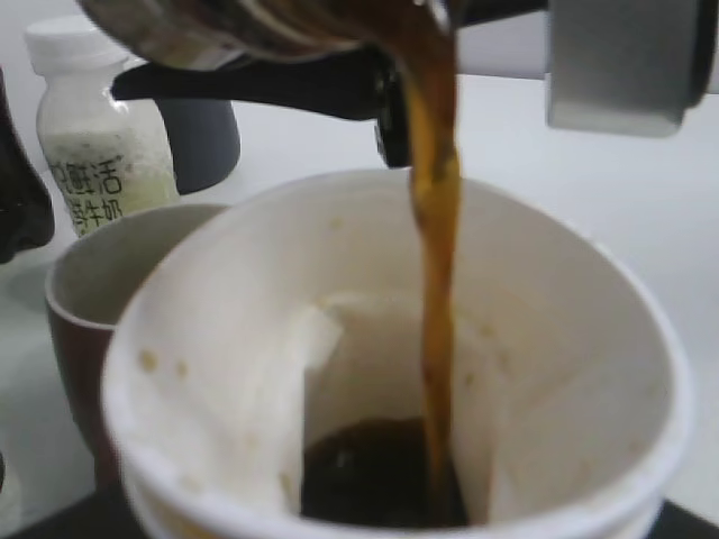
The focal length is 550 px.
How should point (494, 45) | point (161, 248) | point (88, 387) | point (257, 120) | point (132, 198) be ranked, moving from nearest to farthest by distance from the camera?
point (88, 387) < point (161, 248) < point (132, 198) < point (257, 120) < point (494, 45)

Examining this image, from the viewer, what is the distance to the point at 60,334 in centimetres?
17.7

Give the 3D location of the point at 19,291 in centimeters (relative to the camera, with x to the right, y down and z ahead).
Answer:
(-19.8, 2.4, 32.5)

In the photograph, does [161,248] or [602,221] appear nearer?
[161,248]

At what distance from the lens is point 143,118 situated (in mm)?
264

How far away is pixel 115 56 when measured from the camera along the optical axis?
0.250m

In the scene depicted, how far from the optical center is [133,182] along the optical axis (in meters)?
0.266

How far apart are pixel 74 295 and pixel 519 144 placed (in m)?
0.373

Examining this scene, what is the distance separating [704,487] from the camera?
0.664 ft

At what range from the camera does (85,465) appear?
221 mm

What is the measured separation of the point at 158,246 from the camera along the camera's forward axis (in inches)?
8.90

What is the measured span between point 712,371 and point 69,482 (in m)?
0.274

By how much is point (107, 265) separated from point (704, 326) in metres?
0.275

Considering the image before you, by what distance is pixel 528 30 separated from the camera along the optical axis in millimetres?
621

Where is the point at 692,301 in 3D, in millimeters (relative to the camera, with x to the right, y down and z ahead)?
(173, 26, 289)

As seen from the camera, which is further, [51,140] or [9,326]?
[9,326]

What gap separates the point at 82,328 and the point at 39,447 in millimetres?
96
